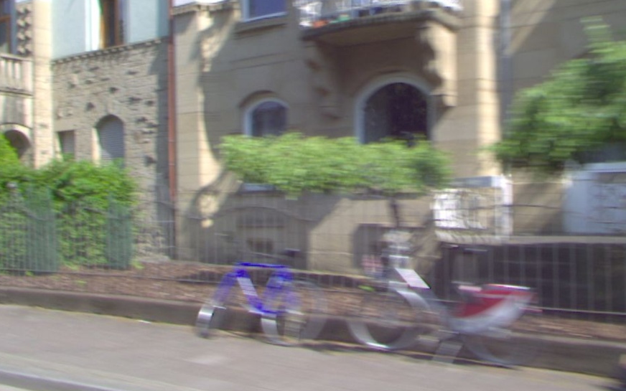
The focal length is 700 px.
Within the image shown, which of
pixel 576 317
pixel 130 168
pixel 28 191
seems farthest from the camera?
pixel 130 168

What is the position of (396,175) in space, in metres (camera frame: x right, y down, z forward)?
(1.07, -0.24, 8.87)

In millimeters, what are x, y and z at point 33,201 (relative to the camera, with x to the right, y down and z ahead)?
(-4794, 116, 12602)

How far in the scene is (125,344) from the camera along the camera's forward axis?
7530mm

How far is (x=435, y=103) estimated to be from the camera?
1246 cm

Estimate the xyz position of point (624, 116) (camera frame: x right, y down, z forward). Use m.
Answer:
(2.73, -0.66, 5.97)

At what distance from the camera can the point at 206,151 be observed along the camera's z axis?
16497mm

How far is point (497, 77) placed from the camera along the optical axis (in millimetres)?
12270

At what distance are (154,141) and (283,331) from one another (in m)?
11.3

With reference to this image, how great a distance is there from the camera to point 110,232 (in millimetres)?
13754

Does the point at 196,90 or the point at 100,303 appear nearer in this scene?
the point at 100,303

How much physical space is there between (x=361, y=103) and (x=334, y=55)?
1.03 metres

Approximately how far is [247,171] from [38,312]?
131 inches

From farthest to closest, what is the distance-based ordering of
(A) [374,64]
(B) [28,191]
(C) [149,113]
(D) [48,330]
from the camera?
(C) [149,113], (A) [374,64], (B) [28,191], (D) [48,330]

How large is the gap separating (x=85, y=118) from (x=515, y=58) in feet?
39.3

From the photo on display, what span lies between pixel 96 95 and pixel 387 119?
8.59 metres

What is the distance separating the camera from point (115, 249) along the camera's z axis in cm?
1359

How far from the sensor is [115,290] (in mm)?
9644

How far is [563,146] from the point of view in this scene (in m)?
6.50

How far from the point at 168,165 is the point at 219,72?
8.48 ft

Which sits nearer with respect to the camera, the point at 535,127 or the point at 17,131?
the point at 535,127

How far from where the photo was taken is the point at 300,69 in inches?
593

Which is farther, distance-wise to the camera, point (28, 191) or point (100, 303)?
point (28, 191)
